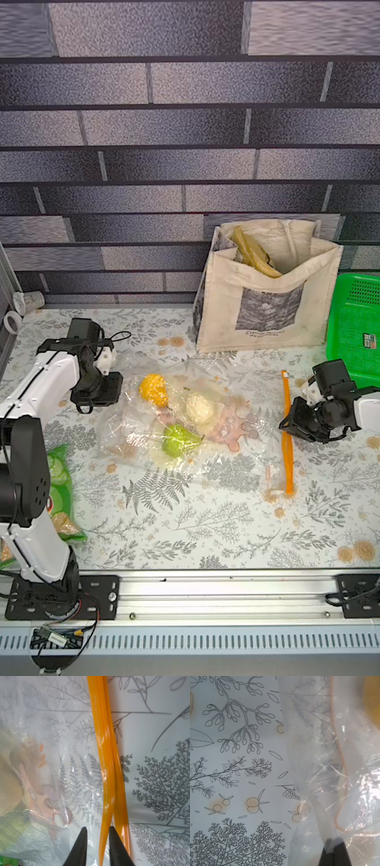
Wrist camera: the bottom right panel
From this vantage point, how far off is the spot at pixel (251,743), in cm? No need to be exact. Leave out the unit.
17
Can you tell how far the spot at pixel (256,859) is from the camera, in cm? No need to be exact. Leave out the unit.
20
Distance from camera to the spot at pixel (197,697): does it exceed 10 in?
no
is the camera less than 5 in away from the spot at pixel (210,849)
no
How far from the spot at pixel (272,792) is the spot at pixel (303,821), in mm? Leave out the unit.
43
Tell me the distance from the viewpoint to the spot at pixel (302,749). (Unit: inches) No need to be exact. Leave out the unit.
6
